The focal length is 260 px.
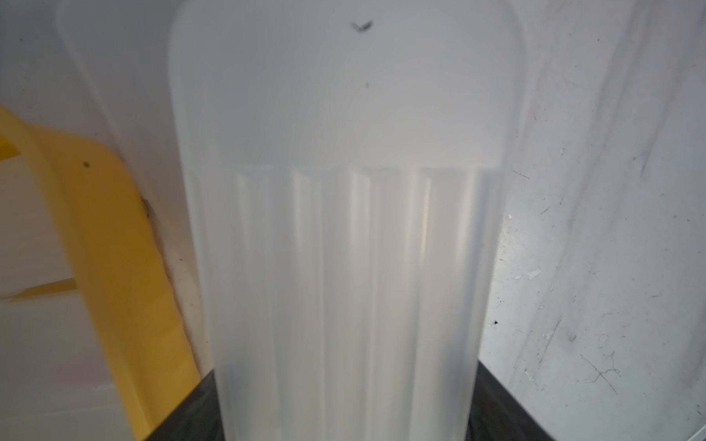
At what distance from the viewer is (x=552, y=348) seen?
0.652ft

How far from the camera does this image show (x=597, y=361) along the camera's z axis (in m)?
0.200

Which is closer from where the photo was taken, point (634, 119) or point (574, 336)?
point (634, 119)

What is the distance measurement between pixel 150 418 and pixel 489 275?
217mm

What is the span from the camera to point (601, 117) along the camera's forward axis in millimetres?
176

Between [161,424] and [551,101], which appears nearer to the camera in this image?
[161,424]

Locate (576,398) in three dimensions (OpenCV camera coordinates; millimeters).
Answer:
(172, 128, 204)

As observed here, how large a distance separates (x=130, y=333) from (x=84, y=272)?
0.037 meters

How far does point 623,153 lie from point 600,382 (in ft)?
0.526

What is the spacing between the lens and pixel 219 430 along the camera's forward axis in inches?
2.97

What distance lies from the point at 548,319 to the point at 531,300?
0.020m

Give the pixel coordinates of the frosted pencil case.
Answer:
(343, 233)

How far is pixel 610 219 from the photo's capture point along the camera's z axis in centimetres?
18.5

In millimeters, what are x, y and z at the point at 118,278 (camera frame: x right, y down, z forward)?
(-124, 29, 138)

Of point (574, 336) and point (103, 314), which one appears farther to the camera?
point (574, 336)

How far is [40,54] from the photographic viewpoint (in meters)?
0.171

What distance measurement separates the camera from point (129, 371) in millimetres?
130

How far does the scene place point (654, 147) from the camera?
0.586 feet
